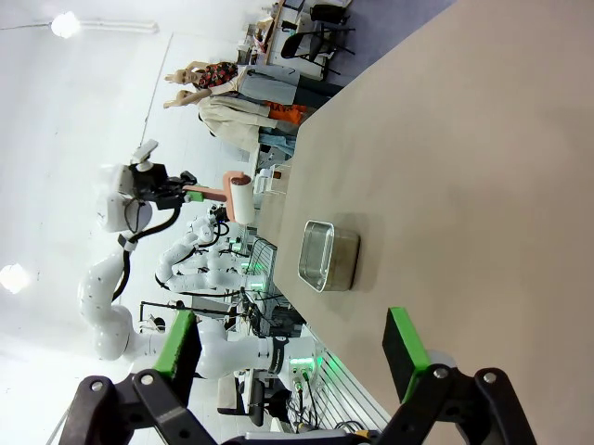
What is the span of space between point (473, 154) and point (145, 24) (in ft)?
16.903

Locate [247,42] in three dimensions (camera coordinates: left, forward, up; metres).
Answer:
(0.687, 4.061, 2.547)

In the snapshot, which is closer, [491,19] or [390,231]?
[491,19]

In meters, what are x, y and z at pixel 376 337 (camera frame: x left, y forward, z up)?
(-0.118, 0.482, -0.164)

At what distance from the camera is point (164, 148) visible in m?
4.125

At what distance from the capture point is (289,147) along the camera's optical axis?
124.76 inches

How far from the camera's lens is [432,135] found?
1.381ft

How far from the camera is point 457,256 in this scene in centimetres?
34.7

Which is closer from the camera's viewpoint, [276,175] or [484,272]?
[484,272]

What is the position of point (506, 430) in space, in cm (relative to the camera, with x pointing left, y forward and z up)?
(-5.6, 6.6, -5.4)

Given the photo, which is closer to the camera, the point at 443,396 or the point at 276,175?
the point at 443,396

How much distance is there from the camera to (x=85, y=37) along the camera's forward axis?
3.667m

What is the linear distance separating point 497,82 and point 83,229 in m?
4.689

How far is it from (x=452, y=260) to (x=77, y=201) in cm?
467.1

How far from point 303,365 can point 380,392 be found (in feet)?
2.059

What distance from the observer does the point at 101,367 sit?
142.36 inches

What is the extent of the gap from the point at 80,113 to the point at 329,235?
464.2 centimetres

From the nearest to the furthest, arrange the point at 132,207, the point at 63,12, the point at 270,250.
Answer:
the point at 132,207, the point at 270,250, the point at 63,12

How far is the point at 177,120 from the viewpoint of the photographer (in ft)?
13.622

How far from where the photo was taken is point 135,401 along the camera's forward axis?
0.087 m

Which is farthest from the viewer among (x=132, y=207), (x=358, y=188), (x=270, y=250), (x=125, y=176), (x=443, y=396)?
(x=270, y=250)

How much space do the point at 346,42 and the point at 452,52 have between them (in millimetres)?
3600

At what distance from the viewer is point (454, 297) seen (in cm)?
33.9
